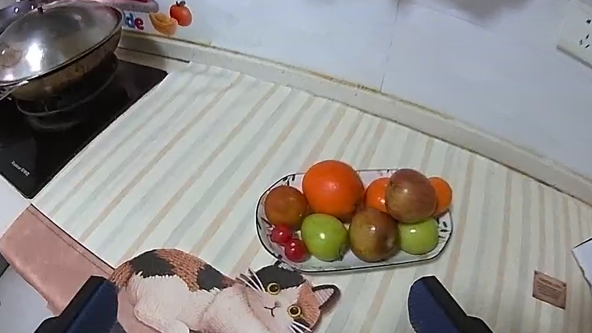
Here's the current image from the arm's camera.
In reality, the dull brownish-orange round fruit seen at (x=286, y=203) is 5.6 cm wide.
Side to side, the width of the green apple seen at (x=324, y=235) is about 5.8 cm.
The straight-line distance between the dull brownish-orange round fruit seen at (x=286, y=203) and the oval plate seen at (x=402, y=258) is 17.0 cm.
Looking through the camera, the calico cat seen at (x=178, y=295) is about 42.0 cm away.
